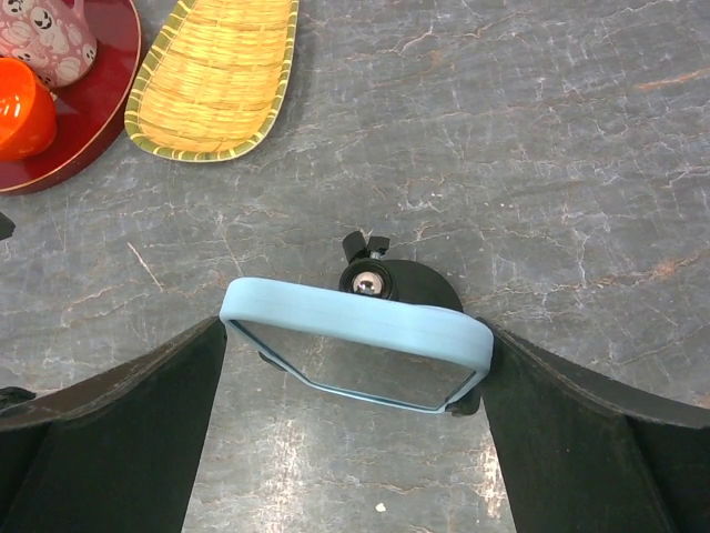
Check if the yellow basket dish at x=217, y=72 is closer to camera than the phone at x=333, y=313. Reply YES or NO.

NO

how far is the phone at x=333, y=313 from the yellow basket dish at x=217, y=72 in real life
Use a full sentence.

The distance of the yellow basket dish at x=217, y=72 from the phone at x=333, y=313 is about 44.0 centimetres.

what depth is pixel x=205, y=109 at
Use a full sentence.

The distance between the lens and pixel x=205, y=109 is 45.7 centimetres.

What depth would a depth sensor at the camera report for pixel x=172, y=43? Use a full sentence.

Pixel x=172, y=43 appears at a camera distance of 46.3 centimetres.

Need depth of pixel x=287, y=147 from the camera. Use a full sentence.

The distance from the camera to pixel x=287, y=147 is 43.5 centimetres.

